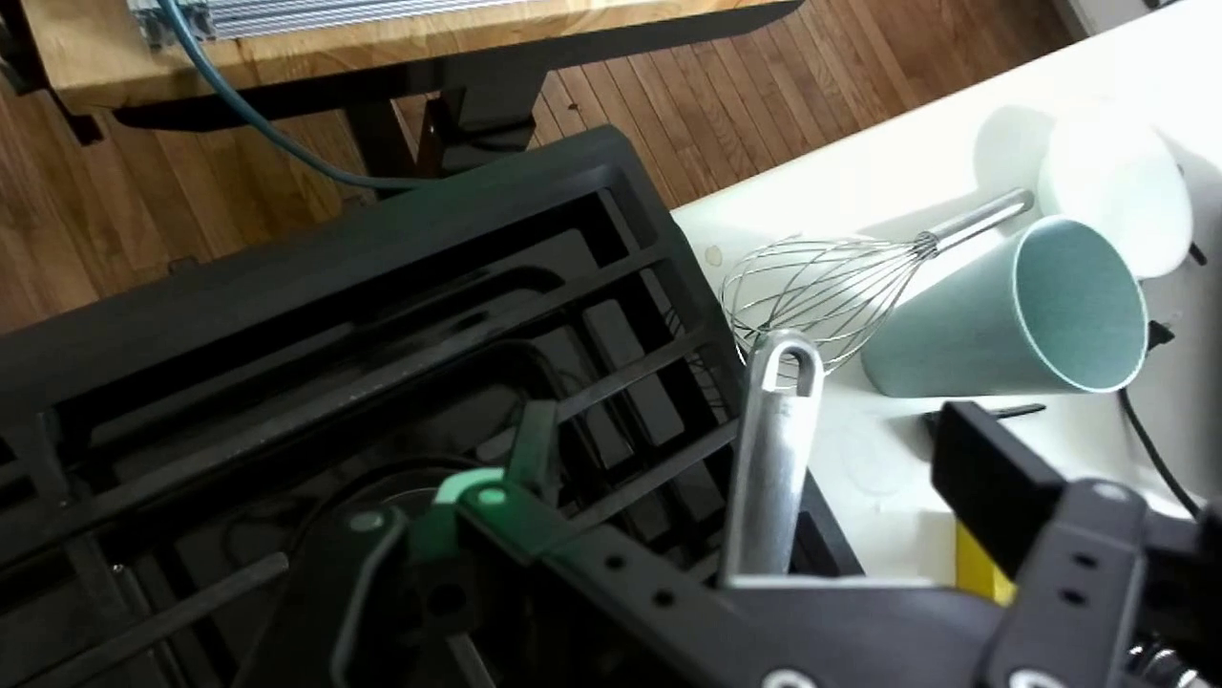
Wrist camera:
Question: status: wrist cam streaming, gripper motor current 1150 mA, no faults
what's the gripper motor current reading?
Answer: The gripper motor current is 1150 mA.

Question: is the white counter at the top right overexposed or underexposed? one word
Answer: Overexposed

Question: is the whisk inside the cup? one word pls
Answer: No

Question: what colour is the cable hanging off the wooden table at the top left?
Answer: The cable is blue.

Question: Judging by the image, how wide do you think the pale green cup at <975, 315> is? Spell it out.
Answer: Eight centimetres

